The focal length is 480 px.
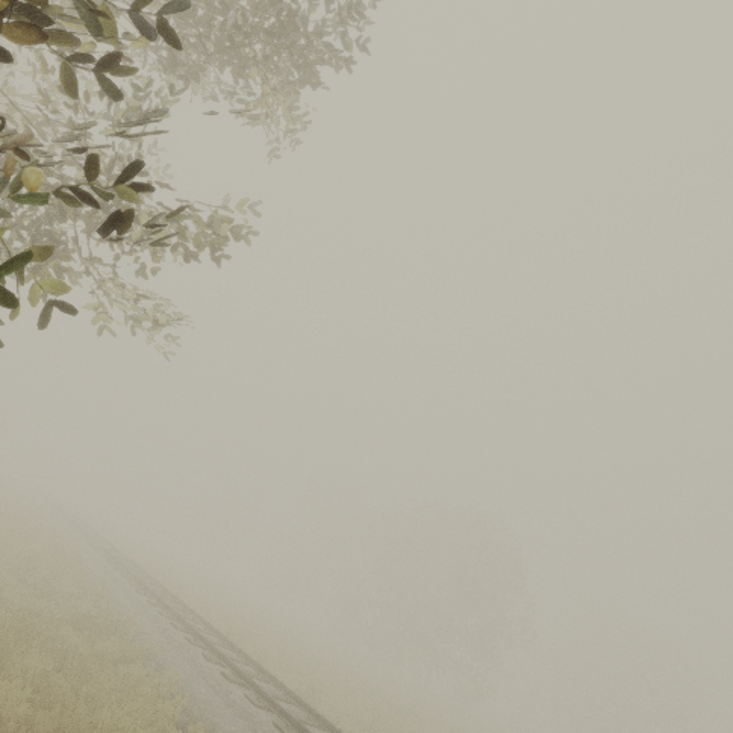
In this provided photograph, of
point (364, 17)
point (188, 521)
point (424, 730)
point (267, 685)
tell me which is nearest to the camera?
point (364, 17)

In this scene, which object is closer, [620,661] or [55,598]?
[55,598]

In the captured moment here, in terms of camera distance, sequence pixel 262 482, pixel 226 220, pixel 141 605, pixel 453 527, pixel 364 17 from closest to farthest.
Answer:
pixel 226 220 < pixel 364 17 < pixel 141 605 < pixel 453 527 < pixel 262 482

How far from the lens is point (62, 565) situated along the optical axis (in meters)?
15.7

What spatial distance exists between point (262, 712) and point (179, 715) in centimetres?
194

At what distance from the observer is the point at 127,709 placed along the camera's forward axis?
20.5 ft

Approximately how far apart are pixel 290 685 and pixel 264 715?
7219mm

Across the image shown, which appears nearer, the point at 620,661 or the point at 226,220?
the point at 226,220

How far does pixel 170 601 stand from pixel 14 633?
1246 cm

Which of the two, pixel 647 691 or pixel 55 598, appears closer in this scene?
pixel 55 598

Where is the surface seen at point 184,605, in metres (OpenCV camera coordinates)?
(-6.99, 9.04, 17.80)

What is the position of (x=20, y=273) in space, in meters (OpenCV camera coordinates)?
(-1.97, -0.53, 2.57)
